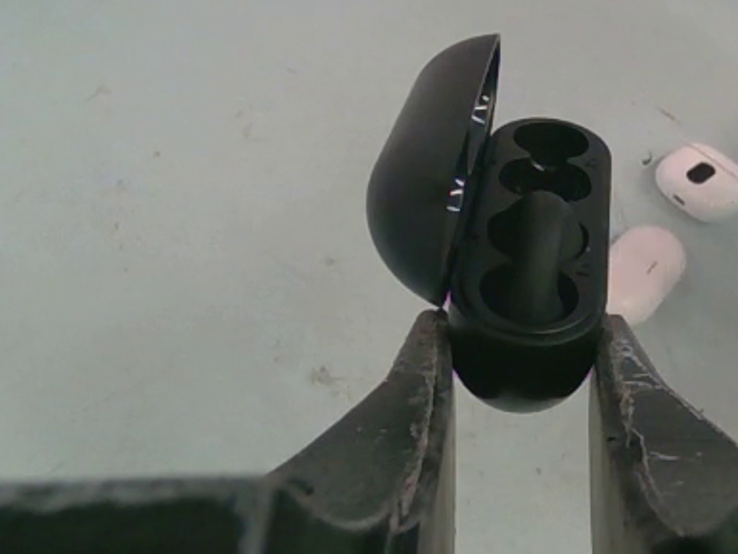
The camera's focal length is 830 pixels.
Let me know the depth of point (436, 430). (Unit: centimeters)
The camera is 9.6 cm from point (436, 430).
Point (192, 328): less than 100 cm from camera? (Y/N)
Y.
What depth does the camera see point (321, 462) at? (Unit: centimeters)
Depth: 8.6 cm.
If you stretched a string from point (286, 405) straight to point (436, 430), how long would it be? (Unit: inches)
It's about 12.6 in.
